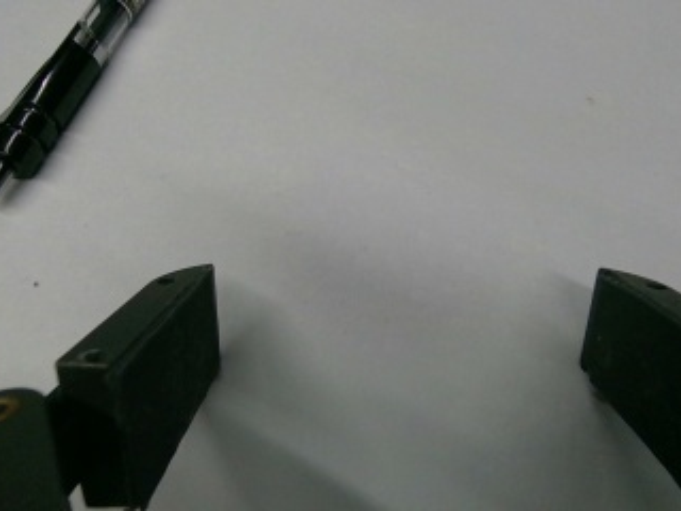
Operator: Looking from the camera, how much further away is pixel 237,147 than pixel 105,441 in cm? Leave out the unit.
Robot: 7.5
